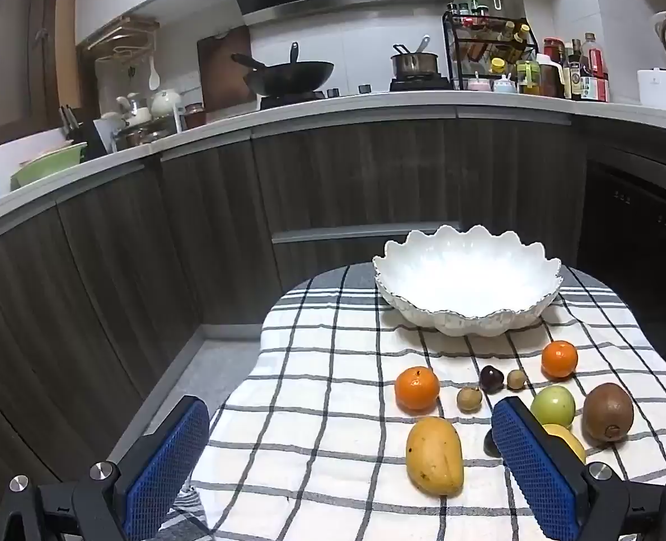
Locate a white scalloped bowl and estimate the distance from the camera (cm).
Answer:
(468, 279), 55.7 cm

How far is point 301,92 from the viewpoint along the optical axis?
3.657 ft

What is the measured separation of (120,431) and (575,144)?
63.06 inches

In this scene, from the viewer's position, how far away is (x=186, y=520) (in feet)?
0.747

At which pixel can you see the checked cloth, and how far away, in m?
[332, 525], 0.223 m

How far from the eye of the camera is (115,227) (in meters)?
0.877

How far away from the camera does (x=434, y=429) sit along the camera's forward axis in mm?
265

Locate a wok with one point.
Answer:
(293, 75)

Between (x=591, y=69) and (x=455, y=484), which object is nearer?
(x=455, y=484)

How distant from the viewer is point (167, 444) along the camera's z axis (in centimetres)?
7.5

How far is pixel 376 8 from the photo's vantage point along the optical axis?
116.9 centimetres

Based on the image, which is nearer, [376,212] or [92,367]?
[92,367]

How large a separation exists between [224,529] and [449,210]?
3.135ft

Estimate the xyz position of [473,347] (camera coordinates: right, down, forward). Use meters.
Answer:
(0.181, 0.097, 0.411)

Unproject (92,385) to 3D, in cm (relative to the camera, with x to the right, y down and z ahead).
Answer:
(-65.8, 29.1, 72.8)

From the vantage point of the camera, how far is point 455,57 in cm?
115.6

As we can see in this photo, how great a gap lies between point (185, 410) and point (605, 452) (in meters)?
0.358

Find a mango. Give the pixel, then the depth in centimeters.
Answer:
[434, 455], 24.2 centimeters

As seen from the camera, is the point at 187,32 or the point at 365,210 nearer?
the point at 365,210

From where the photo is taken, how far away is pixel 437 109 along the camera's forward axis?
849 millimetres

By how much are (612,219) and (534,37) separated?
2.842 feet
